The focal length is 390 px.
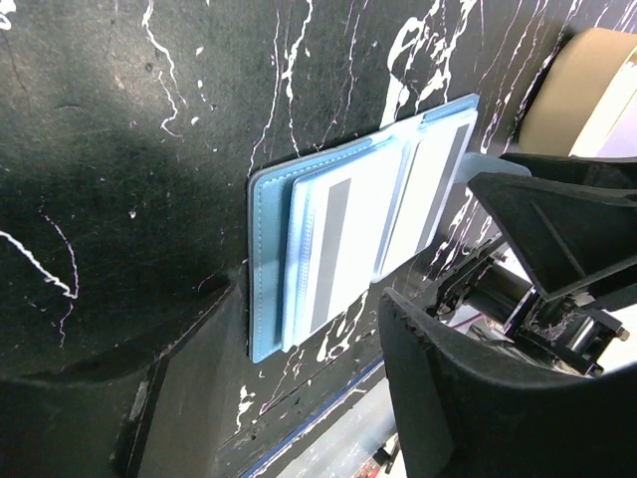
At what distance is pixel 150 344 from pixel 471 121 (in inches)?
7.80

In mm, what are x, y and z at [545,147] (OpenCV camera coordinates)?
(181, -72, 297)

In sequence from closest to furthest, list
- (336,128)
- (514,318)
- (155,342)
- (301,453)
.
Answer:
(155,342)
(336,128)
(301,453)
(514,318)

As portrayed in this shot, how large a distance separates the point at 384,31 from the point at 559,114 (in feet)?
0.701

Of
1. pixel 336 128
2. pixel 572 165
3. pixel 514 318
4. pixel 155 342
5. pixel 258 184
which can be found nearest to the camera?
pixel 155 342

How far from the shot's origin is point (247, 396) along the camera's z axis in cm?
20.9

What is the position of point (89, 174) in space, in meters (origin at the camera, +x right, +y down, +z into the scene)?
(-0.051, -0.015, 0.088)

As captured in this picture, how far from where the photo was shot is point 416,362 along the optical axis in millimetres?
94

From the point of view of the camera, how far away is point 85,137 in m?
0.083

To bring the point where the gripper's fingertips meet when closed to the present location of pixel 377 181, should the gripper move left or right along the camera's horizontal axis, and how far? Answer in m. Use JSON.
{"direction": "right", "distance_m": 0.031}

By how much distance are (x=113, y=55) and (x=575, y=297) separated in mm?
244

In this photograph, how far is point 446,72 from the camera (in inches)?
7.11

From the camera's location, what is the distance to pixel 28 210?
0.271 ft

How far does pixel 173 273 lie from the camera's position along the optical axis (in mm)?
122

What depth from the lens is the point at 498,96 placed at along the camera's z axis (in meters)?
0.245

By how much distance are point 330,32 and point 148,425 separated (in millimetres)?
114

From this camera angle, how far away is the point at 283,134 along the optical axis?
0.126m

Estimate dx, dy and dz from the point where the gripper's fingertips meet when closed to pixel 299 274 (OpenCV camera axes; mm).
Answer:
(-3, -5, 13)

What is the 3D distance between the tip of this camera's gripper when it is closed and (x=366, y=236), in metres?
0.053

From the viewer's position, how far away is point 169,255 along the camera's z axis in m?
0.118

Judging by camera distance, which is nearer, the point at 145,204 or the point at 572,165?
the point at 145,204

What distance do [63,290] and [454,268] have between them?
1.235 feet

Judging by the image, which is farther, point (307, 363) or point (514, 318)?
point (514, 318)

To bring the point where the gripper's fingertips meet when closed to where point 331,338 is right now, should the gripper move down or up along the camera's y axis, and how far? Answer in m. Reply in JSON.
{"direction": "down", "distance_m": 0.044}

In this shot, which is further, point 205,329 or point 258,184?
point 258,184

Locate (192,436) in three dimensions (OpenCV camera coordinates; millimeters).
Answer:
(-29, 48, 95)

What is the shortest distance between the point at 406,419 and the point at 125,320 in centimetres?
8.7
